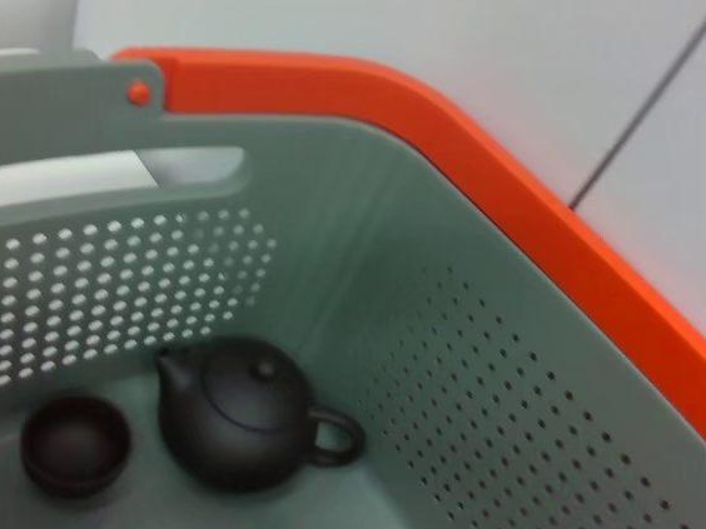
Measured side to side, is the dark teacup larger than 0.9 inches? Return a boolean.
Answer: True
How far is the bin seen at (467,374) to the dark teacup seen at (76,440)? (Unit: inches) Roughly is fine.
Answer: 7 inches.
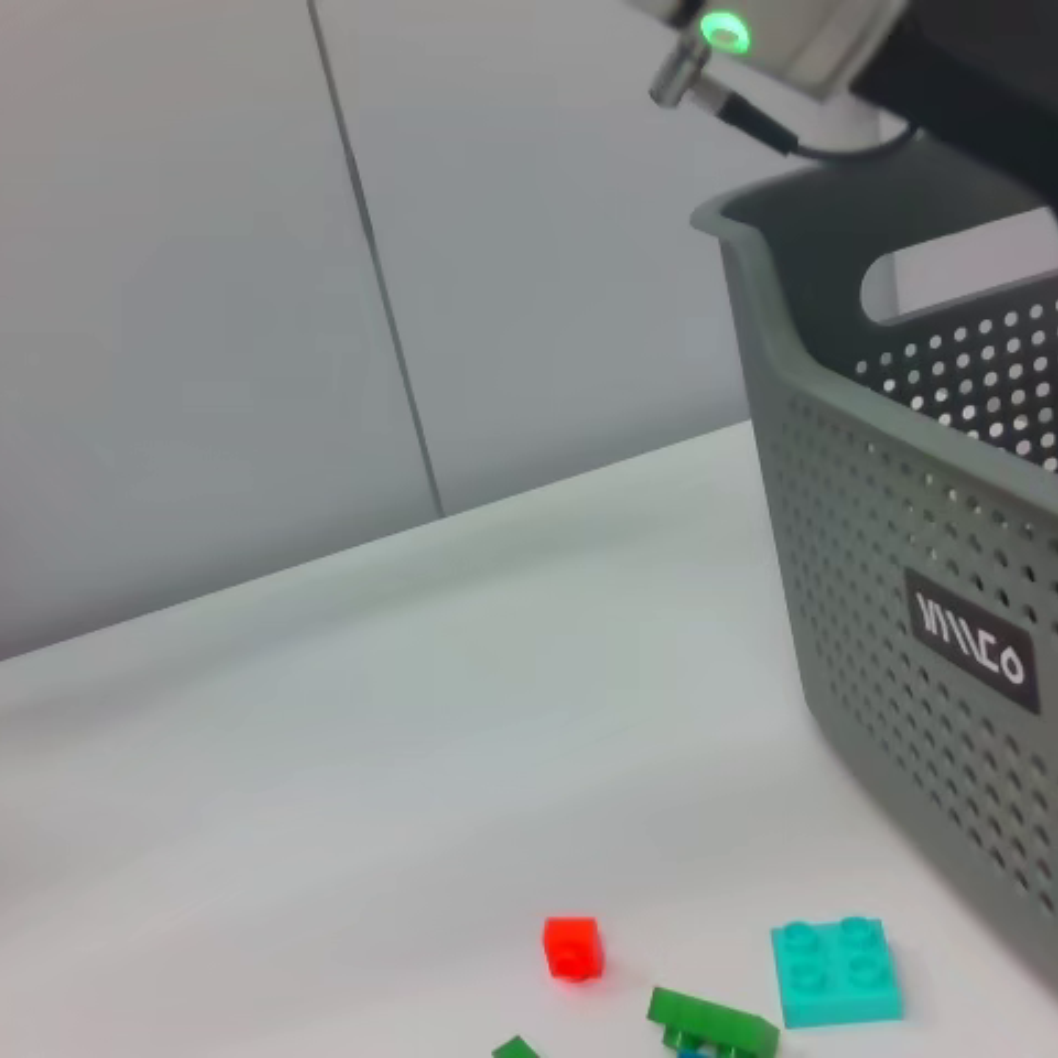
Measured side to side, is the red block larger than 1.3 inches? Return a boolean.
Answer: False
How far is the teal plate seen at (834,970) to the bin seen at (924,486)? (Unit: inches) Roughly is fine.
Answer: 6 inches.
